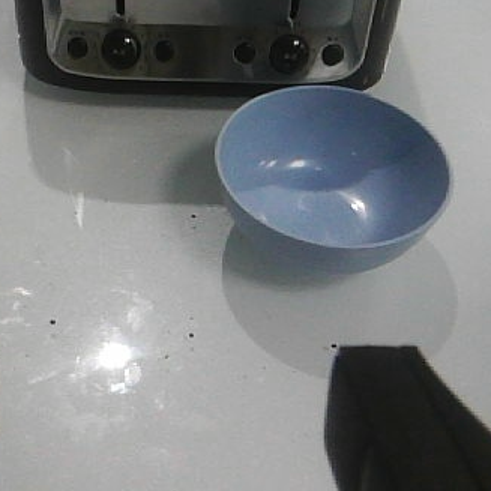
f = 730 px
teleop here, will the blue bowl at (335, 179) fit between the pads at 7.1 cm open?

no

